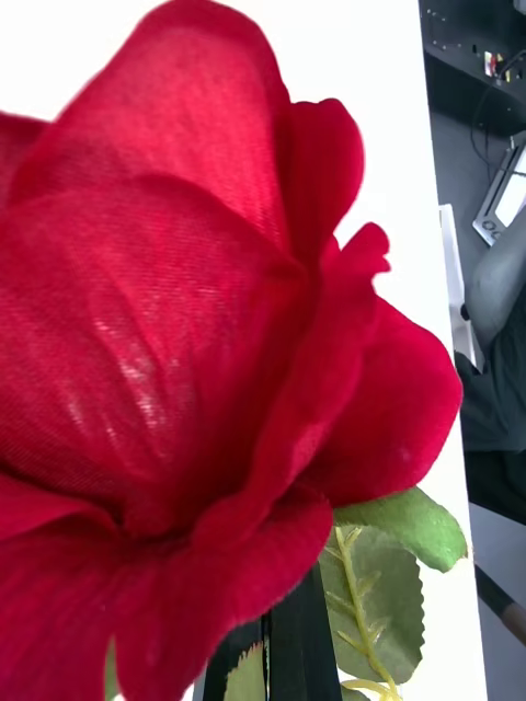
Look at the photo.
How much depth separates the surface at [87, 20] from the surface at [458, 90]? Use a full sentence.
The extra depth of the surface at [458, 90] over the surface at [87, 20] is 1.147 m.
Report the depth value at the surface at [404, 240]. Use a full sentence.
From the lens, the surface at [404, 240] is about 0.331 m away.
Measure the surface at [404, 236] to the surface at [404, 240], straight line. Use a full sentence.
The actual distance between the surface at [404, 236] and the surface at [404, 240] is close to 0.003 m.
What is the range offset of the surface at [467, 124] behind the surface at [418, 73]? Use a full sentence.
Measured from the camera, the surface at [467, 124] sits behind the surface at [418, 73] by 1.207 m.
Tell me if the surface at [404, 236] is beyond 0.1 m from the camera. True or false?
True.
